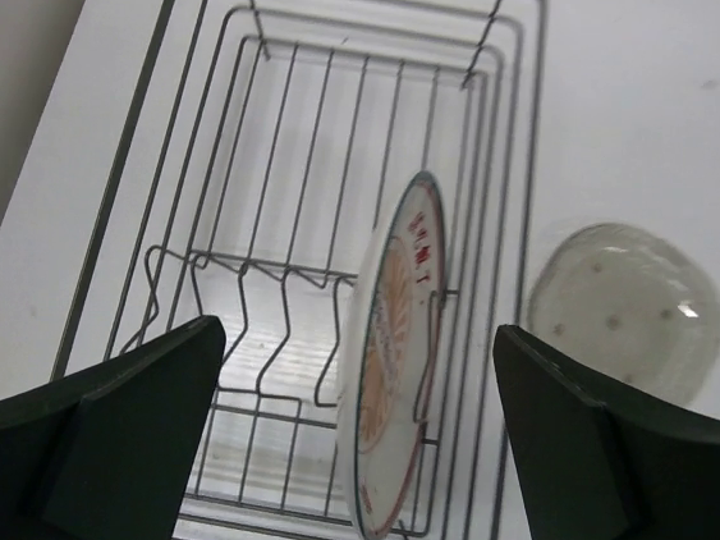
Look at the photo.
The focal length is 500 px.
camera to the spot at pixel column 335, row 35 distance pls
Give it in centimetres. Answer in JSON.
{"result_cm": 45.1}
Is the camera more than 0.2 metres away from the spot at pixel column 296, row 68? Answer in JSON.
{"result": true}
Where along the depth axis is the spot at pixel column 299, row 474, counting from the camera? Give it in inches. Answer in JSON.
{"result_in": 14.3}
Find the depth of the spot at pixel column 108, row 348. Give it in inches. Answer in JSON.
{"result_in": 15.1}
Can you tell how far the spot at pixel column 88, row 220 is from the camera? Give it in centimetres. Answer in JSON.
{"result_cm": 41.0}
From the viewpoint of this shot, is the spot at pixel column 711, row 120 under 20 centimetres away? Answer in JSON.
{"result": false}
